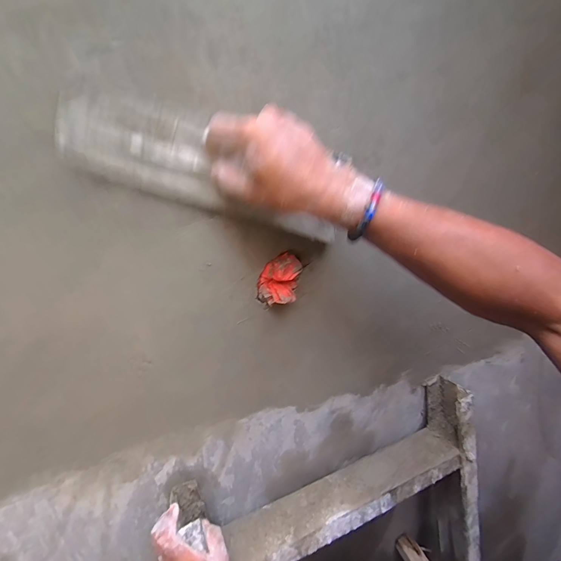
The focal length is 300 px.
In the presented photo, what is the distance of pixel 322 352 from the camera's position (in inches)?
18.63

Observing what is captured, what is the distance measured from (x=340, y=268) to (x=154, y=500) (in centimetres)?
43.4

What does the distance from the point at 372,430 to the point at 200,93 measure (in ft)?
2.015

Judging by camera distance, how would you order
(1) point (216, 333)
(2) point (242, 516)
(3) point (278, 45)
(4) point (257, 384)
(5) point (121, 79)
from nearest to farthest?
(5) point (121, 79)
(3) point (278, 45)
(1) point (216, 333)
(4) point (257, 384)
(2) point (242, 516)

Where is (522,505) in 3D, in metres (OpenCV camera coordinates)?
(0.892, 0.832, 1.107)

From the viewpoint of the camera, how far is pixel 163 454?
0.420 metres

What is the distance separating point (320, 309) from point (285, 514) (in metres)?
0.340

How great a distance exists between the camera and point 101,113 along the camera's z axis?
0.905 feet

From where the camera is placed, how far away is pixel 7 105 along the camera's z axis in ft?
0.837

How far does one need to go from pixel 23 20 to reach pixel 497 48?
0.669 metres

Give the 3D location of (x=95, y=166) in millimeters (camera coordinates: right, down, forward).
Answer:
(-175, -108, 285)

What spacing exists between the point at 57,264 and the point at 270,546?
0.478 meters

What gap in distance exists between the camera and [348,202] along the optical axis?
0.250 metres

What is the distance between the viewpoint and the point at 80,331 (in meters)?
0.332

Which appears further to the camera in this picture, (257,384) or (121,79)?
(257,384)

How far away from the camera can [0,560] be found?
379mm

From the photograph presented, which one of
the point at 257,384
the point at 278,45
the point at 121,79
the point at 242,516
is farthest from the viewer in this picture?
the point at 242,516

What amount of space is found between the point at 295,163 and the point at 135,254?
0.196 m

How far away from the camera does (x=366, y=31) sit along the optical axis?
34.4 centimetres

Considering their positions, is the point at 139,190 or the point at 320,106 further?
the point at 320,106

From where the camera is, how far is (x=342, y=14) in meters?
0.333

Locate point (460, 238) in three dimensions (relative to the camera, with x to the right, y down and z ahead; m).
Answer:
(0.149, -0.035, 0.249)

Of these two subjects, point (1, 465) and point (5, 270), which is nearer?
point (5, 270)
